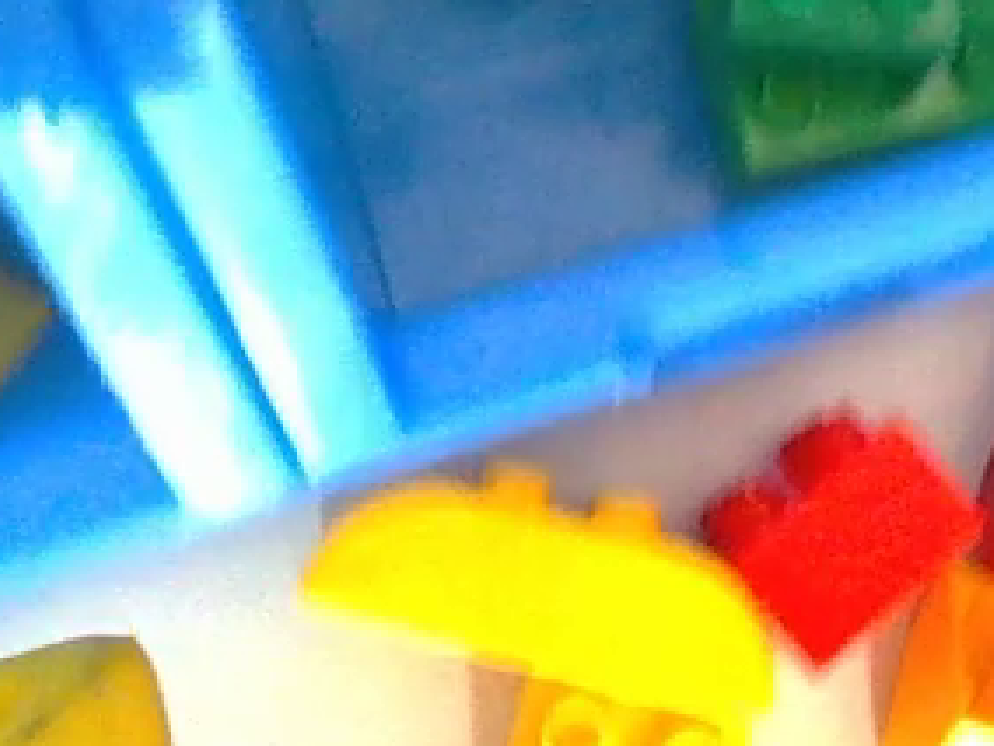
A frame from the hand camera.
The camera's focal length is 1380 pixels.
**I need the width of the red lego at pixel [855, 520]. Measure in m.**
0.03 meters

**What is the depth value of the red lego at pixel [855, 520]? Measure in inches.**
7 inches

